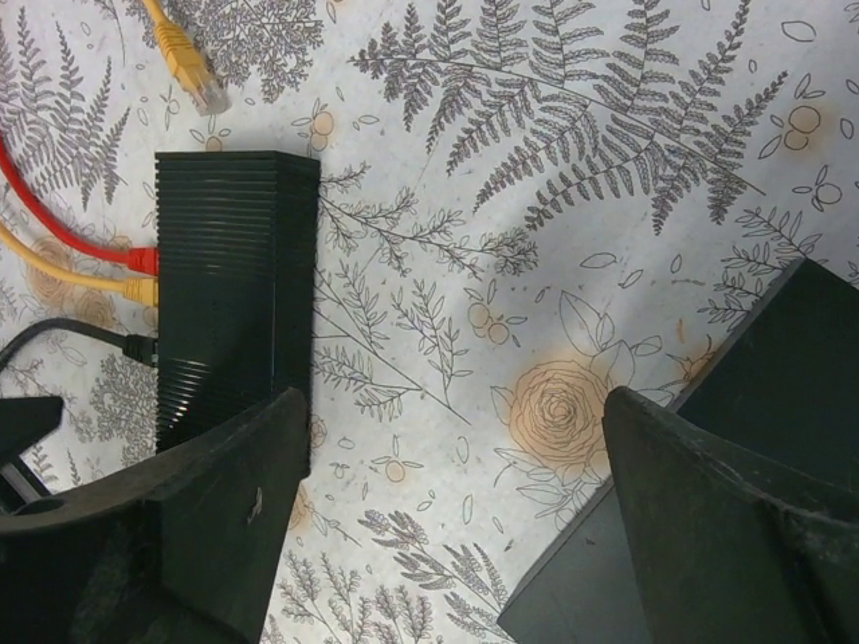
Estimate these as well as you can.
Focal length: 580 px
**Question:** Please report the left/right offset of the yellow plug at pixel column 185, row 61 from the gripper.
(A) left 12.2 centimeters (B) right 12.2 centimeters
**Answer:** A

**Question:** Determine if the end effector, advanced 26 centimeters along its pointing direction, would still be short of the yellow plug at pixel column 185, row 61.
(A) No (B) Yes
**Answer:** A

